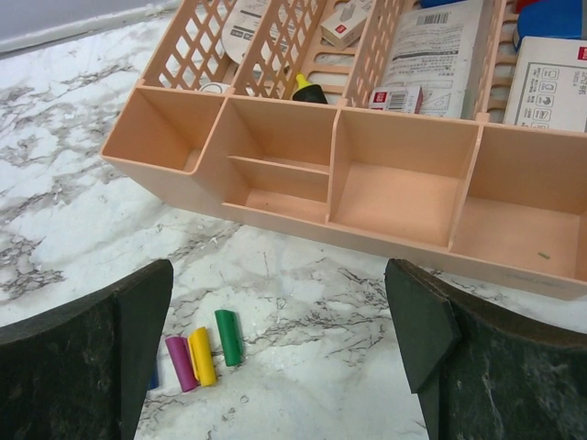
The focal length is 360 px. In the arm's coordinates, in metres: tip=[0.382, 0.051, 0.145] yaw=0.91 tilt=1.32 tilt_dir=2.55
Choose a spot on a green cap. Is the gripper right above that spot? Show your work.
Green cap: at (227, 321)
Where the gripper would land: (329, 318)
Offset right in the image ≈ -0.075 m
Offset up in the image ≈ 0.001 m
Image right, in the arm's axes = (cos(yaw), sin(yaw)) = (cos(0.91), sin(0.91)) = (0.614, 0.790)
Image up, in the arm's axes = (-sin(yaw), cos(yaw)) = (-0.790, 0.614)
Move = offset right · image right + offset up · image up = -0.075 · (0.614, 0.790) + 0.001 · (-0.790, 0.614) = (-0.047, -0.059) m
Target = tip + move = (0.382, 0.051) + (-0.047, -0.059) = (0.335, -0.008) m
Distance to move = √((-0.047)² + (-0.059)²) = 0.075 m
Lined up (within 0.02 m)? 0.075 ≥ 0.02, so no
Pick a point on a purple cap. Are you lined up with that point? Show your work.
Purple cap: at (176, 344)
Where the gripper would land: (329, 318)
Offset right in the image ≈ -0.117 m
Offset up in the image ≈ -0.015 m
Image right, in the arm's axes = (cos(yaw), sin(yaw)) = (cos(0.91), sin(0.91)) = (0.614, 0.790)
Image up, in the arm's axes = (-sin(yaw), cos(yaw)) = (-0.790, 0.614)
Move = offset right · image right + offset up · image up = -0.117 · (0.614, 0.790) + (-0.015) · (-0.790, 0.614) = (-0.060, -0.102) m
Target = tip + move = (0.382, 0.051) + (-0.060, -0.102) = (0.322, -0.051) m
Distance to move = √((-0.060)² + (-0.102)²) = 0.118 m
Lined up (within 0.02 m)? 0.118 ≥ 0.02, so no
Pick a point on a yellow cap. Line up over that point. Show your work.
Yellow cap: at (200, 353)
Where the gripper would land: (329, 318)
Offset right in the image ≈ -0.095 m
Offset up in the image ≈ -0.022 m
Image right, in the arm's axes = (cos(yaw), sin(yaw)) = (cos(0.91), sin(0.91)) = (0.614, 0.790)
Image up, in the arm's axes = (-sin(yaw), cos(yaw)) = (-0.790, 0.614)
Move = offset right · image right + offset up · image up = -0.095 · (0.614, 0.790) + (-0.022) · (-0.790, 0.614) = (-0.041, -0.089) m
Target = tip + move = (0.382, 0.051) + (-0.041, -0.089) = (0.341, -0.038) m
Distance to move = √((-0.041)² + (-0.089)²) = 0.098 m
Lined up before the move (within 0.02 m)? 0.098 ≥ 0.02, so no
